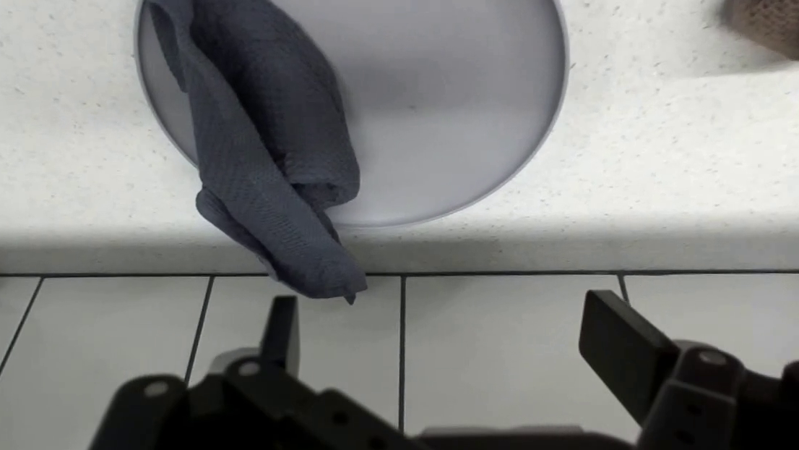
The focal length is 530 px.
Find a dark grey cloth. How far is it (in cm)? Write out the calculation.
Pixel: (251, 69)
Opposite edges: (198, 163), (346, 127)
Size in the image = sqrt((346 - 198)^2 + (163 - 127)^2) = 152 px
True size ≈ 9.4 cm
Distance = focal length * true size / size in the image = 530 * 9.4 / 152 = 32.8 cm
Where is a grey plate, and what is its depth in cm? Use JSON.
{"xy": [450, 67], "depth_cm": 32.4}
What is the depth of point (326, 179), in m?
0.319
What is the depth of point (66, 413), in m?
0.504
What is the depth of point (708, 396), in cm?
9.1
